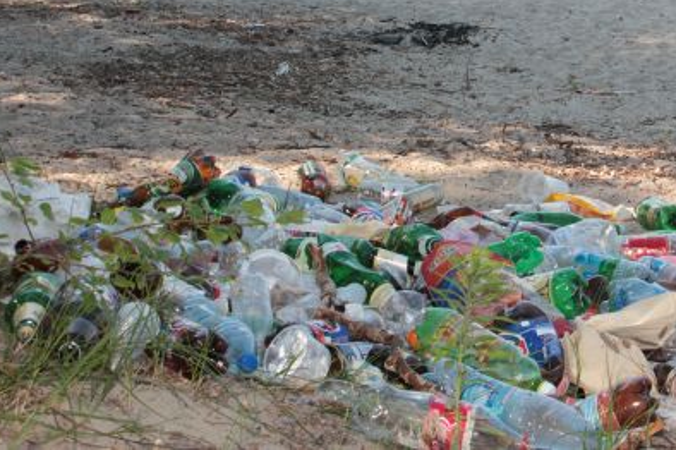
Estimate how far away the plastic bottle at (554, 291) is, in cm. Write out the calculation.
Opposite edges: (537, 273), (583, 314)
True size ≈ 18.5 cm
Size in the image = √((583 − 537)² + (314 − 273)²) = 62 px
Focal length ≈ 1170 px
Distance = focal length × true size ÷ size in the image = 1170 × 18.5 ÷ 62 = 349.1 cm
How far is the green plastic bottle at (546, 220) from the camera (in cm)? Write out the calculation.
Opposite edges: (511, 216), (581, 220)
True size ≈ 26.5 cm
Size in the image = √((581 − 511)² + (220 − 216)²) = 70 px
Distance = focal length × true size ÷ size in the image = 1170 × 26.5 ÷ 70 = 442.9 cm
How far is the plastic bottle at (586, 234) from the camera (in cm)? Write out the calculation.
Opposite edges: (551, 233), (620, 242)
True size ≈ 25.0 cm
Size in the image = √((620 − 551)² + (242 − 233)²) = 70 px
Distance = focal length × true size ÷ size in the image = 1170 × 25.0 ÷ 70 = 417.9 cm
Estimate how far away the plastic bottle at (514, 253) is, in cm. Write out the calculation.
Opposite edges: (495, 242), (533, 274)
True size ≈ 16.0 cm
Size in the image = √((533 − 495)² + (274 − 242)²) = 50 px
Distance = focal length × true size ÷ size in the image = 1170 × 16.0 ÷ 50 = 374.4 cm
